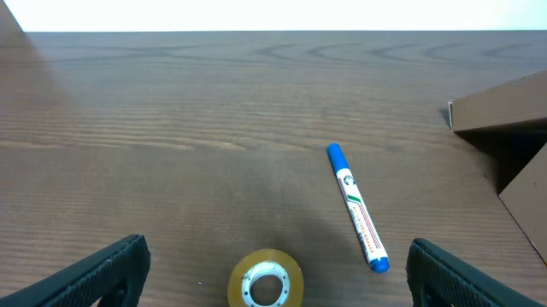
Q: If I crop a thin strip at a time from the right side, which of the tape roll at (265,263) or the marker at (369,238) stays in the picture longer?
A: The tape roll.
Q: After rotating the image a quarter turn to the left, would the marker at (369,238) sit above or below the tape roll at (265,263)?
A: Above.
